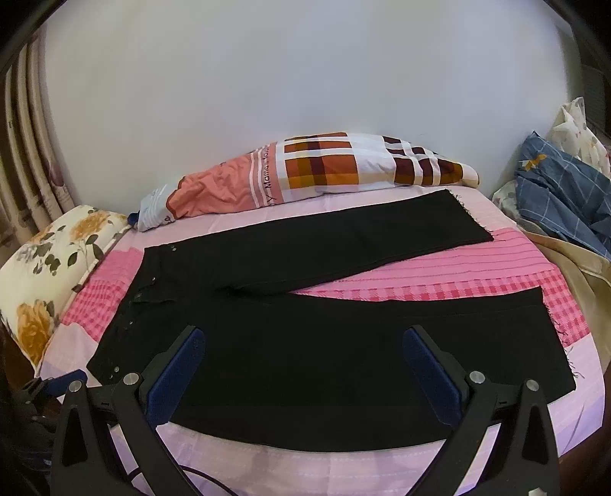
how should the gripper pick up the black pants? pinch a single edge of the fabric gently and lift slowly so it doesn't drag the bed cover along.
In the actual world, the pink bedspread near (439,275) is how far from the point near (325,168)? 14.3 inches
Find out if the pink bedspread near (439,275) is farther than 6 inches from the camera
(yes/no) yes
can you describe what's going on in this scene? a pair of black pants with frayed hems is laid out flat on a bed with a pink and white cover. a floral pillow sits on the left, a bundle of colorful fabric lies along the back by a plain wall, and more cloth is piled on the right. two dark gripper fingers with blue pads reach in from the bottom.
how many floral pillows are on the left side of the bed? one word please one
